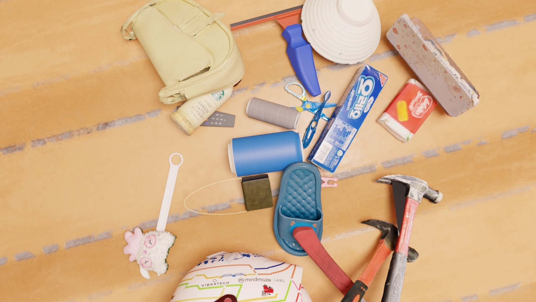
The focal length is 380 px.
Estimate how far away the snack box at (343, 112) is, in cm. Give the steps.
Opposite edges: (375, 69), (319, 167)
True size ≈ 23.1 cm
Apparent size = √((375 - 319)² + (167 - 69)²) = 113 px
Depth = focal length · true size / apparent size = 380 · 23.1 / 113 = 77.7 cm
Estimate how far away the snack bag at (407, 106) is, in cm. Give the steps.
Opposite edges: (424, 87), (389, 132)
True size ≈ 12.0 cm
Apparent size = √((424 - 389)² + (132 - 87)²) = 57 px
Depth = focal length · true size / apparent size = 380 · 12.0 / 57 = 80.0 cm
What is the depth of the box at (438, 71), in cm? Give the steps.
Opposite edges: (396, 20), (468, 110)
True size ≈ 22.5 cm
Apparent size = √((468 - 396)² + (110 - 20)²) = 115 px
Depth = focal length · true size / apparent size = 380 · 22.5 / 115 = 74.3 cm
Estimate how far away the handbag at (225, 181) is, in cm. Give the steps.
Opposite edges: (183, 205), (262, 174)
True size ≈ 17.4 cm
Apparent size = √((262 - 183)² + (205 - 174)²) = 85 px
Depth = focal length · true size / apparent size = 380 · 17.4 / 85 = 77.8 cm
